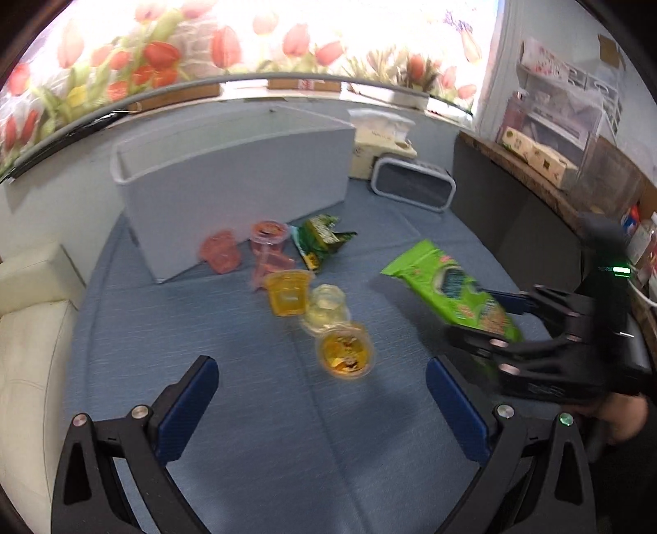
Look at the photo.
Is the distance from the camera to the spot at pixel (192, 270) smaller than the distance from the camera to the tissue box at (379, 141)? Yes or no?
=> Yes.
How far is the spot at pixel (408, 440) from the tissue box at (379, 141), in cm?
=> 43.7
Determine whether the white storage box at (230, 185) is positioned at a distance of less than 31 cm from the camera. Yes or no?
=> Yes.
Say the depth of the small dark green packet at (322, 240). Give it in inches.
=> 10.1
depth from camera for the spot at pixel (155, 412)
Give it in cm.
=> 6.3
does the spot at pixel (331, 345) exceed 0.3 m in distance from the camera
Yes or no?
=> No.
